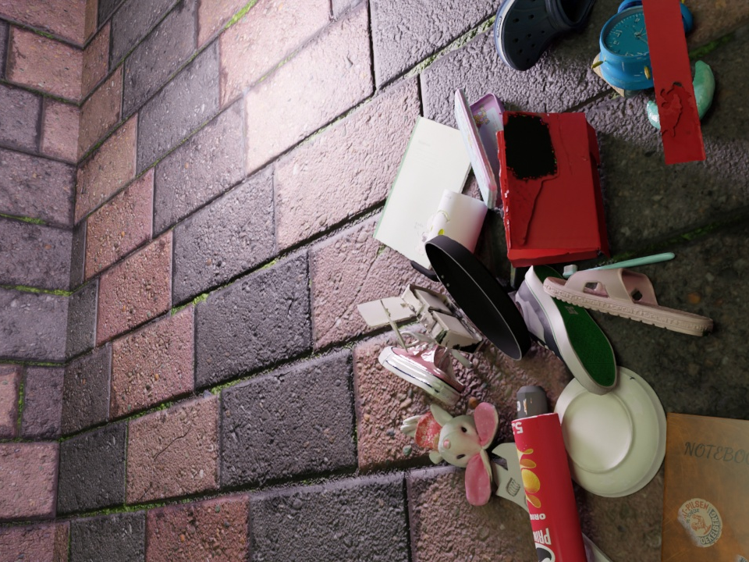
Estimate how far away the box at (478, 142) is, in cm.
119.4
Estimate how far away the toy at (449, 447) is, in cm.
114.6
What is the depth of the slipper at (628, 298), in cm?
96.6
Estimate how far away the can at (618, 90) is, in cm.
106.1
